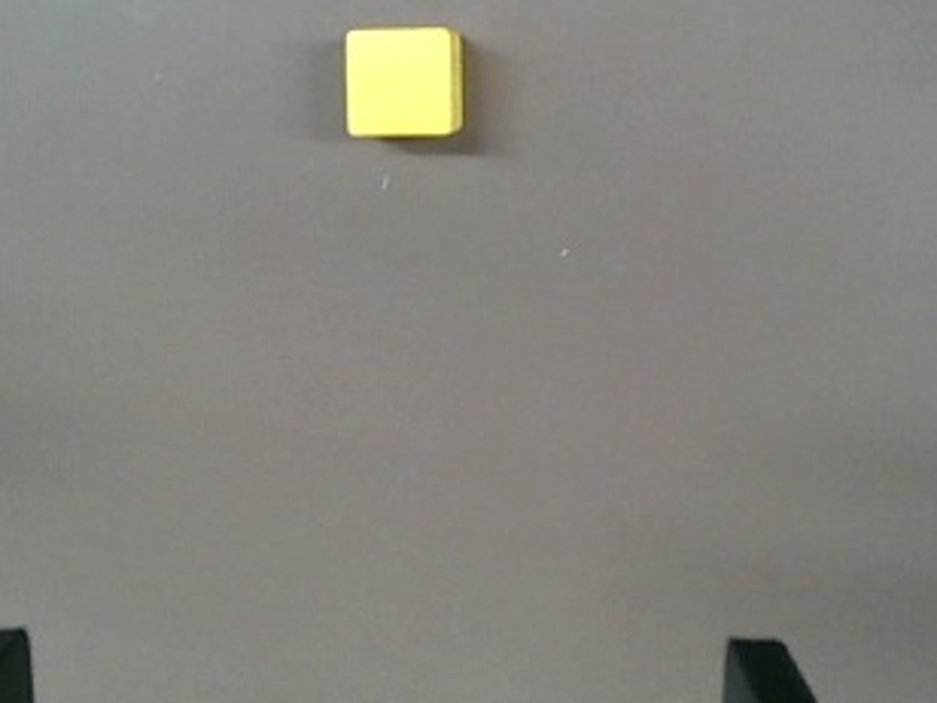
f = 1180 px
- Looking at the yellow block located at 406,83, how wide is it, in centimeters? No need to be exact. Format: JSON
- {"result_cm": 6}
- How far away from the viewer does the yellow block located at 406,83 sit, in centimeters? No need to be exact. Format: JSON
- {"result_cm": 55}
